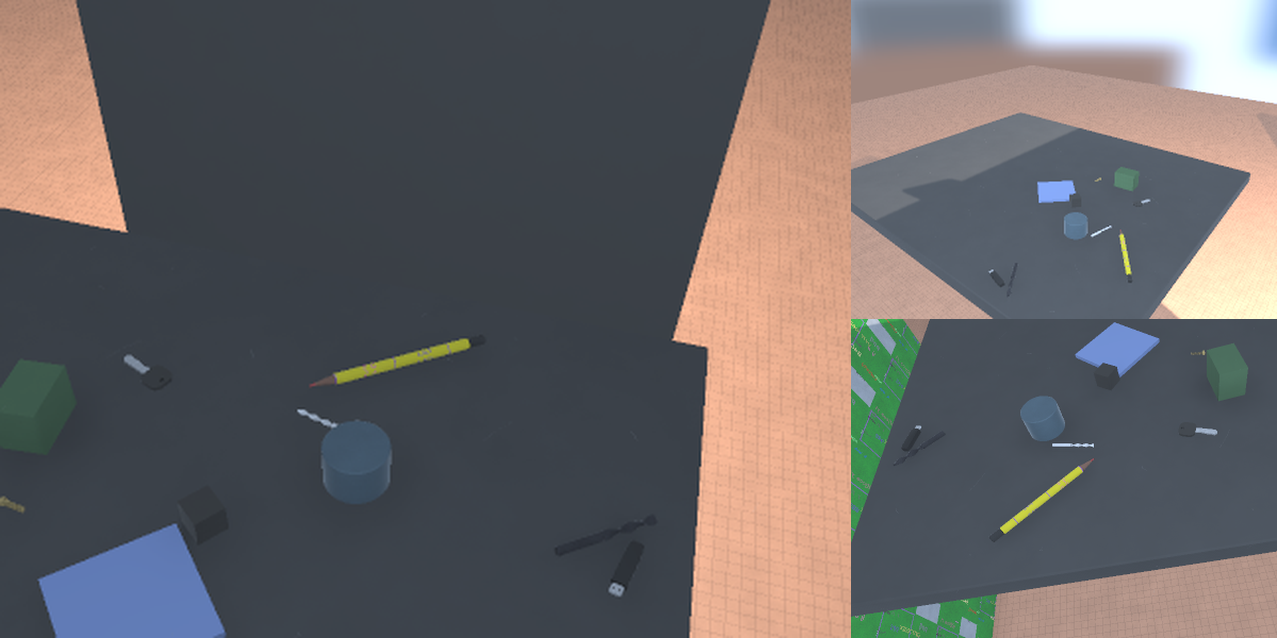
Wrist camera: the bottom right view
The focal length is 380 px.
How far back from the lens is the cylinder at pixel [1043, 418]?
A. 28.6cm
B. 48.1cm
B.
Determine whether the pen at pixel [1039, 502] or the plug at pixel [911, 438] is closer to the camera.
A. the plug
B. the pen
B.
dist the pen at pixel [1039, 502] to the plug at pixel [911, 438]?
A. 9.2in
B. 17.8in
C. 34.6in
A.
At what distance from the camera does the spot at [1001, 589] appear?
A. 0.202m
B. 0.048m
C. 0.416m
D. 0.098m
C.
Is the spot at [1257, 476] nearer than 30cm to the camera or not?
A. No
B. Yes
A.
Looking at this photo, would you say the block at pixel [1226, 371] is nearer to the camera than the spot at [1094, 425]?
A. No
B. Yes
B.
